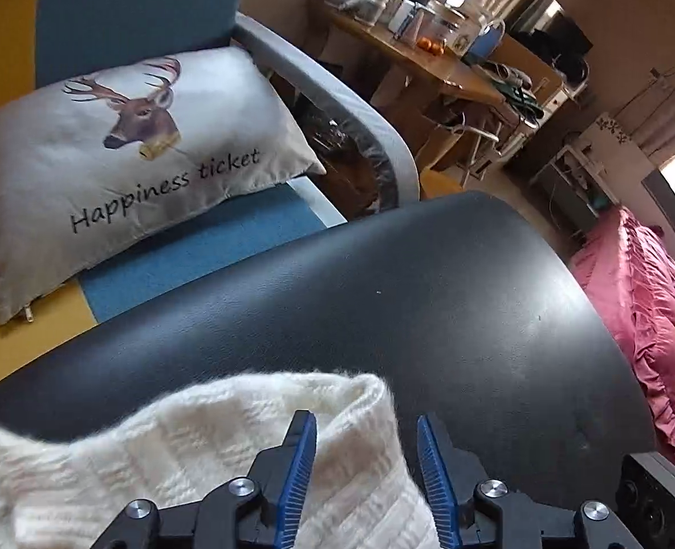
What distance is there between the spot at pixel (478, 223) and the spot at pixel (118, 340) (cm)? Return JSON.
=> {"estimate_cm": 40.0}
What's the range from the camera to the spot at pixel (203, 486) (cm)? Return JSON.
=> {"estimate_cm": 13.6}
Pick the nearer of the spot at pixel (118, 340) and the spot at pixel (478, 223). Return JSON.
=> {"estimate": "spot at pixel (118, 340)"}
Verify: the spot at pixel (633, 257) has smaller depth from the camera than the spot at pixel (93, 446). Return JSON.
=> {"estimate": false}
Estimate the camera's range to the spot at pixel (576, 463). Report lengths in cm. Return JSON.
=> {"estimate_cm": 26.0}
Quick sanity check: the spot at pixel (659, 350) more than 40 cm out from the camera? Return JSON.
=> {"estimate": true}
